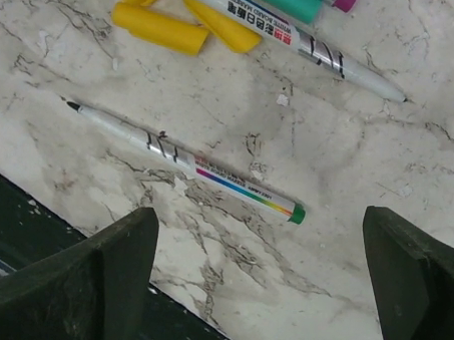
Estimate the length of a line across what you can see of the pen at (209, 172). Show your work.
Actual size ≈ 13.4 cm
Endpoints: (68, 105), (303, 217)
Size in the image = √((303 - 68)² + (217 - 105)²) = 260 px
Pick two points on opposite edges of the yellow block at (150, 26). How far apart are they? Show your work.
Actual size ≈ 4.1 cm
Endpoints: (113, 14), (203, 43)
Size in the image = √((203 - 113)² + (43 - 14)²) = 95 px
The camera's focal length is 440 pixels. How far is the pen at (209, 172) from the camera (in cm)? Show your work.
Distance = focal length × actual size / size in the image = 440 × 13.4 / 260 = 22.7 cm
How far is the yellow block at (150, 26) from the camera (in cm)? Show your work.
Distance = focal length × actual size / size in the image = 440 × 4.1 / 95 = 19.0 cm
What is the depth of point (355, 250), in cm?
25.5
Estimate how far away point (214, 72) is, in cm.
20.8
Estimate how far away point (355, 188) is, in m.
0.23
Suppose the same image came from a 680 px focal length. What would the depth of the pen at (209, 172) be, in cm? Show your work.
Distance = focal length × actual size / size in the image = 680 × 13.4 / 260 = 35.0 cm
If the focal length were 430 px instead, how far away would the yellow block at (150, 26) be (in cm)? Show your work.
Distance = focal length × actual size / size in the image = 430 × 4.1 / 95 = 18.6 cm
